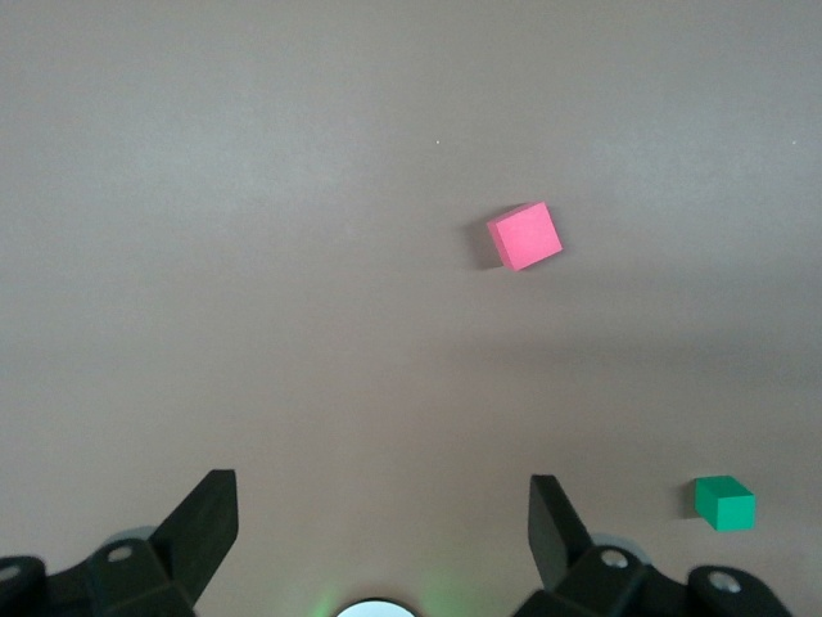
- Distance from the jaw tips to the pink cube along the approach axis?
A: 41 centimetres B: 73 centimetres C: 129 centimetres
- A
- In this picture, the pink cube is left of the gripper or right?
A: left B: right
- B
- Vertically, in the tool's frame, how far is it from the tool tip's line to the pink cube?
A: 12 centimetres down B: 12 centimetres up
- B
